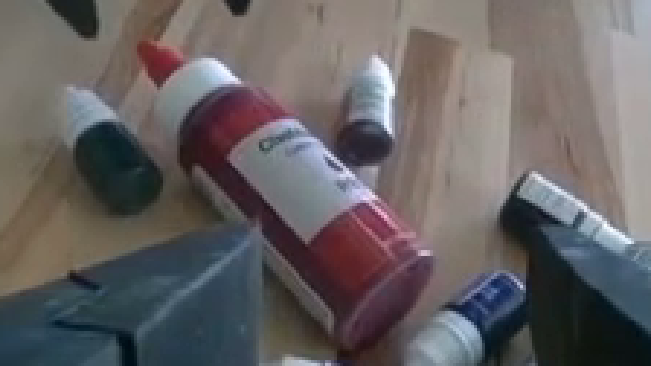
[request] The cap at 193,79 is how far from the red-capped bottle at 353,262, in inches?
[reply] Around 3 in
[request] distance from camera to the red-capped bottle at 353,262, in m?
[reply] Around 0.24 m
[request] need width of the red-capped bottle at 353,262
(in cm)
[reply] Around 3 cm
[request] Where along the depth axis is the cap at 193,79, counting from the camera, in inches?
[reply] Around 11 in
